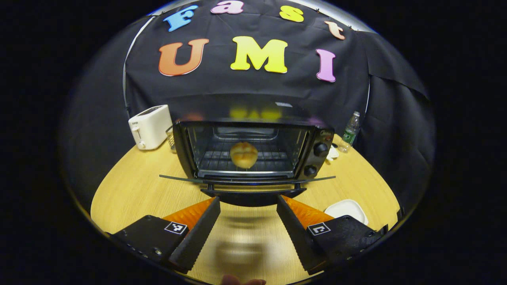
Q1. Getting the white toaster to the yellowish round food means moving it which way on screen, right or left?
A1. right

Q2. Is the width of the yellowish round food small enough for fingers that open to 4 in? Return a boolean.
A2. true

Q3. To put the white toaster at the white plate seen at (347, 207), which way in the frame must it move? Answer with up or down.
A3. down

